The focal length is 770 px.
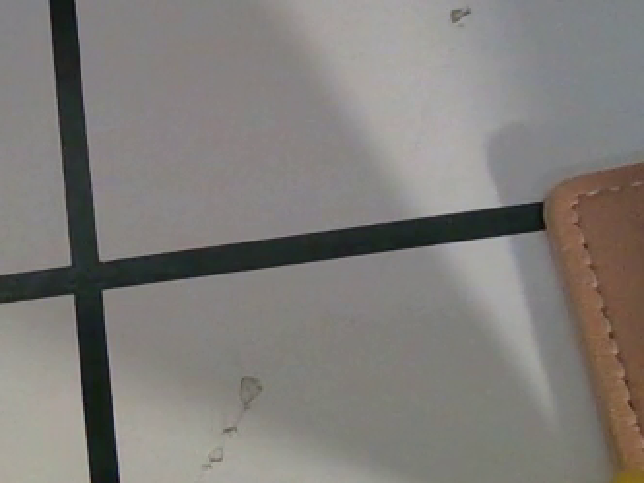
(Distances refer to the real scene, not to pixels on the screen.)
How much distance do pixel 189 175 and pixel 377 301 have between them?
0.03m

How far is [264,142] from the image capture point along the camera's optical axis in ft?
0.36

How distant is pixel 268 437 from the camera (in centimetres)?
10.1

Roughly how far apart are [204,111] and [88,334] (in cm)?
3.6

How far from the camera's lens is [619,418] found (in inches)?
4.01

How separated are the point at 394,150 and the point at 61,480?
6.4 centimetres

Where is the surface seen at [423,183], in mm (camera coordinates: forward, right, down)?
(109, 14, -8)

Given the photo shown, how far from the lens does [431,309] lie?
4.17 inches

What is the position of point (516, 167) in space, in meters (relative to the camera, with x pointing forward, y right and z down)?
(0.111, 0.027, -0.010)

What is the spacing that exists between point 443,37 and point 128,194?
5.1 cm

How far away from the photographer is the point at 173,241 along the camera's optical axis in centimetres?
10.5

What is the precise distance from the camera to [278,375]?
0.10 metres

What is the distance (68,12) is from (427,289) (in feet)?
0.22

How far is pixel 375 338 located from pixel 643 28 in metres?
0.06

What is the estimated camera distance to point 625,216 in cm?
10.7

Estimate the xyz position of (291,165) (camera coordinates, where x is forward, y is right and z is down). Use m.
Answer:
(0.109, -0.004, -0.011)

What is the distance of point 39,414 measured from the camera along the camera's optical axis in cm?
9.9

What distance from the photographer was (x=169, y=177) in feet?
0.35
